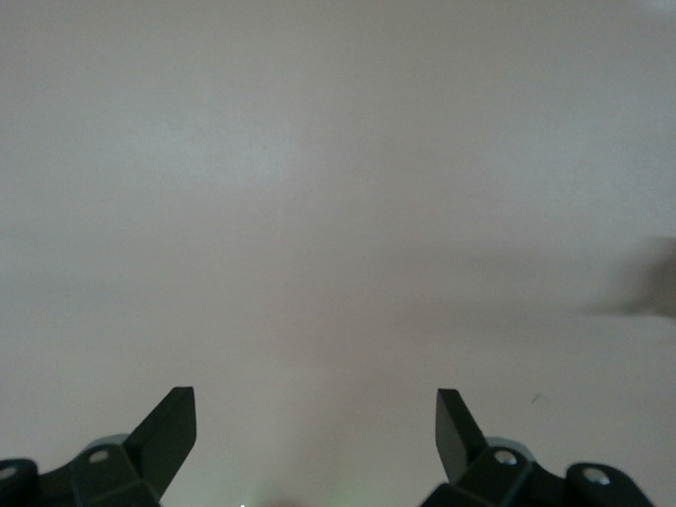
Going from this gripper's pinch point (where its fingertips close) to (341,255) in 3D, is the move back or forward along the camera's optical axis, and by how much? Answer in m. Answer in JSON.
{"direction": "forward", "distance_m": 0.457}

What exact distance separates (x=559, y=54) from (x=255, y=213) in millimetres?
488

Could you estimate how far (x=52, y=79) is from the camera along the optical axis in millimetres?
596

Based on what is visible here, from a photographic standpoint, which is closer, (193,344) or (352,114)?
(352,114)

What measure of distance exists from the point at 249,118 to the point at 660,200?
61.1cm

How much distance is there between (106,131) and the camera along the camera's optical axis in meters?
0.605

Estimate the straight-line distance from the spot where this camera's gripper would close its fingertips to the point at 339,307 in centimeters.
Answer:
47.0

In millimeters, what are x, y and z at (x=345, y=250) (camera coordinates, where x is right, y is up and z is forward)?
(7, 11, 620)

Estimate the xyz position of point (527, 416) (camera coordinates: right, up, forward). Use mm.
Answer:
(298, -254, 650)

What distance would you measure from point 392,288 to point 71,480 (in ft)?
1.793

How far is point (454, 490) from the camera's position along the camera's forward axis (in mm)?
86

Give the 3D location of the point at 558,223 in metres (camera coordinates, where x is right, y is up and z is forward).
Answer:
(0.321, 0.051, 0.602)

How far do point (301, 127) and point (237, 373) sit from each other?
1.301 feet

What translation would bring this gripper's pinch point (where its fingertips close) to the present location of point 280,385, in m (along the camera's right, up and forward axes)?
(-0.088, -0.142, 0.494)

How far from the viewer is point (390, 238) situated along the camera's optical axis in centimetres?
61.5

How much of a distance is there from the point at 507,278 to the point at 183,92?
554 mm

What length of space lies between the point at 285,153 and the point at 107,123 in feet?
0.887

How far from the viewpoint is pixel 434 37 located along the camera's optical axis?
0.569 m

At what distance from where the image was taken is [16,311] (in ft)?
2.149

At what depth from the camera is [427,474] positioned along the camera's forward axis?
0.673 m

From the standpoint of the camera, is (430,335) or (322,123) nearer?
(322,123)

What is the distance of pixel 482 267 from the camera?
24.27 inches

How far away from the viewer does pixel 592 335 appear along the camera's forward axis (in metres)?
0.626

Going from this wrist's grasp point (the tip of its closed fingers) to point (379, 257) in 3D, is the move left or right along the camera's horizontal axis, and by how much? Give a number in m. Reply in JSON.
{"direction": "right", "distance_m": 0.068}

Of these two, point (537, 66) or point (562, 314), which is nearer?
point (537, 66)
